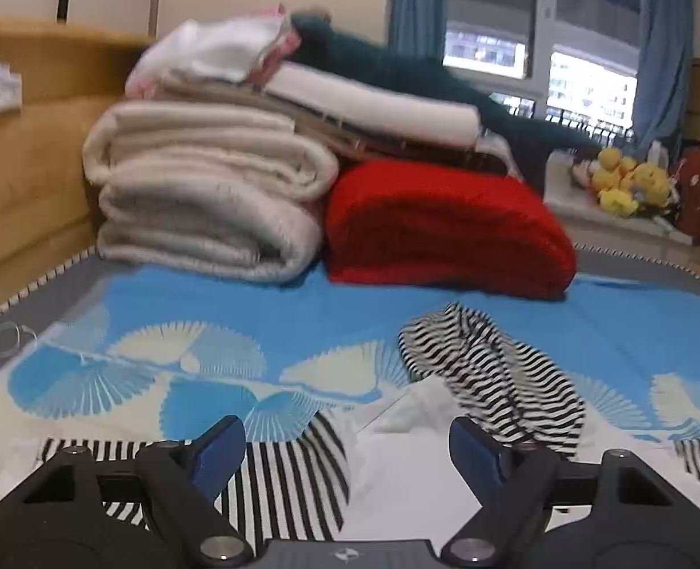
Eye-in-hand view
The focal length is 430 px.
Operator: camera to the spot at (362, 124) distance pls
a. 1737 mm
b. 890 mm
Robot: b
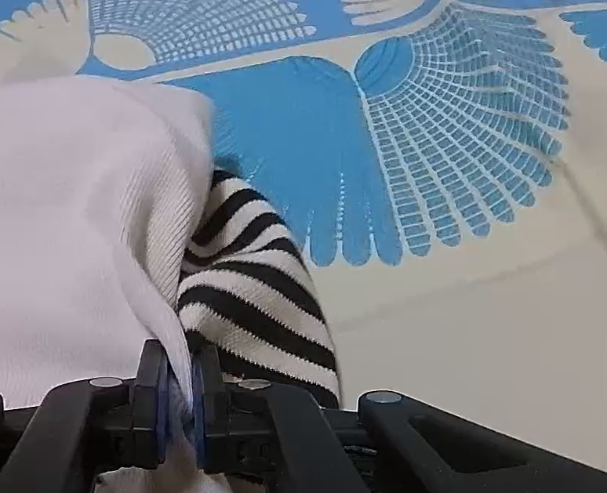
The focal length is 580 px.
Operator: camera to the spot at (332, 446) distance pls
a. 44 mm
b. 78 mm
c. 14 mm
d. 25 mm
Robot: b
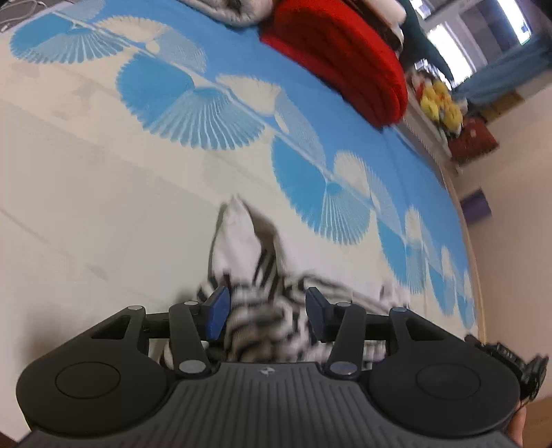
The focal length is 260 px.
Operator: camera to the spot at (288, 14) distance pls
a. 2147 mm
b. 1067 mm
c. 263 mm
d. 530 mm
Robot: d
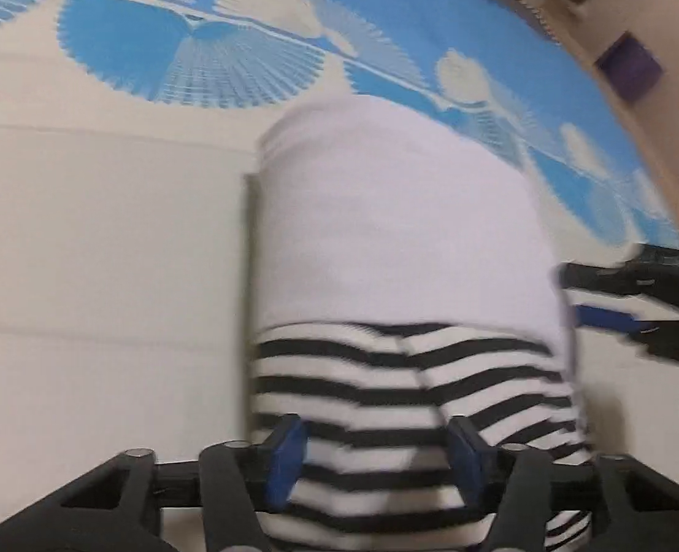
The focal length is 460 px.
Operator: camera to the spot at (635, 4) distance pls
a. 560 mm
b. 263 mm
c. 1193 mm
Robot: c
